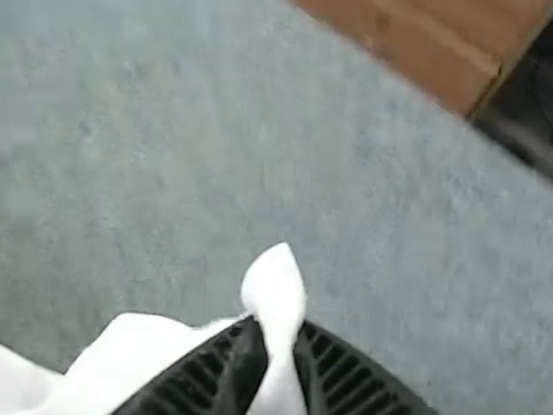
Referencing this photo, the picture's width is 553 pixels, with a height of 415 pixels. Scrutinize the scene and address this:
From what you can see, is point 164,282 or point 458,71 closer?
point 164,282

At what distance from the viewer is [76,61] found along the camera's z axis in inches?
16.88

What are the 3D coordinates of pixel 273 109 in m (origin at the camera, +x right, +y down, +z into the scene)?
(-0.002, -0.066, 0.426)

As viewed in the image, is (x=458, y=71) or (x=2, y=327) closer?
(x=2, y=327)

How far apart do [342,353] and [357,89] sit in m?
0.345

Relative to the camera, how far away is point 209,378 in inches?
4.34

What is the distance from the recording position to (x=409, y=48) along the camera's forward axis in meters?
1.211

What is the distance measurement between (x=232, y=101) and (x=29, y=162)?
134 mm

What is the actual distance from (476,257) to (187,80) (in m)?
0.225

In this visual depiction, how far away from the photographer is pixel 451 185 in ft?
1.347

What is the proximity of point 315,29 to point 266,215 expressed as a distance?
158 millimetres

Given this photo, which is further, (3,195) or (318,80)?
(318,80)

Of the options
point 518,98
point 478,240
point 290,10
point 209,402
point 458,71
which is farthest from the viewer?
point 518,98

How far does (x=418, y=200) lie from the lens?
1.322 feet

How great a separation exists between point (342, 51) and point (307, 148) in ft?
0.292

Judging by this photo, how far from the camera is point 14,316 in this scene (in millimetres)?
344

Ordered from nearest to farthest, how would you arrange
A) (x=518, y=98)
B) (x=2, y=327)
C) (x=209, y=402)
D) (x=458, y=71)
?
1. (x=209, y=402)
2. (x=2, y=327)
3. (x=458, y=71)
4. (x=518, y=98)

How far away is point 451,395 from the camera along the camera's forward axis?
0.345 metres

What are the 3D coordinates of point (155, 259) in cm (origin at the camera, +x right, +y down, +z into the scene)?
(-7.1, 3.1, 36.8)

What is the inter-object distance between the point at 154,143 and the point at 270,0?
0.149 m

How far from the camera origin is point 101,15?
17.66 inches

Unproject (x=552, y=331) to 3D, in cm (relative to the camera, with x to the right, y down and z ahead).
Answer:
(16.9, 7.6, 36.9)

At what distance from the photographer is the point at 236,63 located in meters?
0.441
